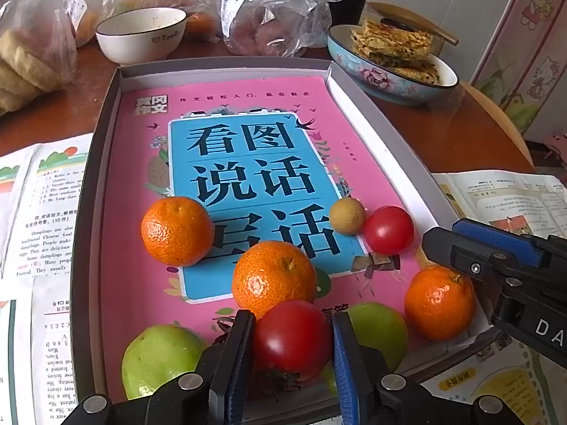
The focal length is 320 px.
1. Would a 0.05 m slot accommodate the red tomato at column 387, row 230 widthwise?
Yep
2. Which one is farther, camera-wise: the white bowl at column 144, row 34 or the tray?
white bowl
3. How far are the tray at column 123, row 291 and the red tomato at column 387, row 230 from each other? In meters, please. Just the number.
0.155
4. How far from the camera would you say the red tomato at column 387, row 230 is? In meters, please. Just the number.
0.187
